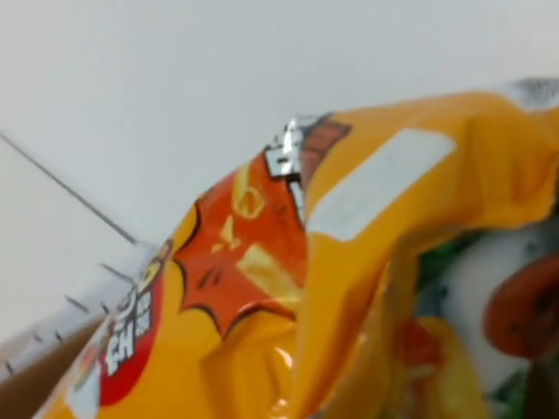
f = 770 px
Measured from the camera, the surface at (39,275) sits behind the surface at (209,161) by 16.1 cm.
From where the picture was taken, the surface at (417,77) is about 30.2 cm away.
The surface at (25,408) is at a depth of 33.6 cm.
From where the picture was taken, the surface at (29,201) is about 74.9 cm away.
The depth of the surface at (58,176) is 75.2 cm.
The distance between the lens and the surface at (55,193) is 75.3 cm.
